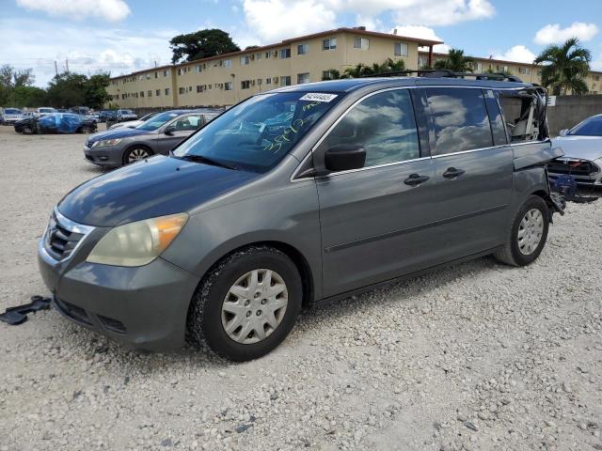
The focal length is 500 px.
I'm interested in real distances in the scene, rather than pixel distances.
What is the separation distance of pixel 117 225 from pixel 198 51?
80223 mm

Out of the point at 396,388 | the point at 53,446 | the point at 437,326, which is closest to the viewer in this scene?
the point at 53,446

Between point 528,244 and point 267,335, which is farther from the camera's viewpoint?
point 528,244

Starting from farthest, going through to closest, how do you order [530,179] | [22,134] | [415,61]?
1. [415,61]
2. [22,134]
3. [530,179]

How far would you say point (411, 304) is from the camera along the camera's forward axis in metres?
4.05

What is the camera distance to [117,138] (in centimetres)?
1168

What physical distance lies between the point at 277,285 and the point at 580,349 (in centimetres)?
210

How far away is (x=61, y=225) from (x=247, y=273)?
1222 millimetres

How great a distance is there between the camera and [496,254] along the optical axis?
490 centimetres

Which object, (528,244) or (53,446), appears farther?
(528,244)

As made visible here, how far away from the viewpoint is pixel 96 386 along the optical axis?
2.89 meters

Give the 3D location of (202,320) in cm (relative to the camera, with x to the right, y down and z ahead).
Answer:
(-57, 55, 288)

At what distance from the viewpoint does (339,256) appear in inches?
133

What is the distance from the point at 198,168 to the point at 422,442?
218 centimetres

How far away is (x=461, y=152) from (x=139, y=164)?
260 cm

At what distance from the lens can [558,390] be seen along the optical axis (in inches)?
114

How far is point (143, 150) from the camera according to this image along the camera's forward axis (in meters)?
11.8

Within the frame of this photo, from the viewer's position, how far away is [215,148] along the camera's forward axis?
3770mm

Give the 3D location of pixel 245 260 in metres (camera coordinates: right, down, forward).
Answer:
(-0.33, 0.21, 2.94)

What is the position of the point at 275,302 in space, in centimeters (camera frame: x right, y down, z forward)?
(-16, 49, 314)

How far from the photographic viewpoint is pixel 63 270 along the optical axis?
289 cm

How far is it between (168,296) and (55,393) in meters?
0.87
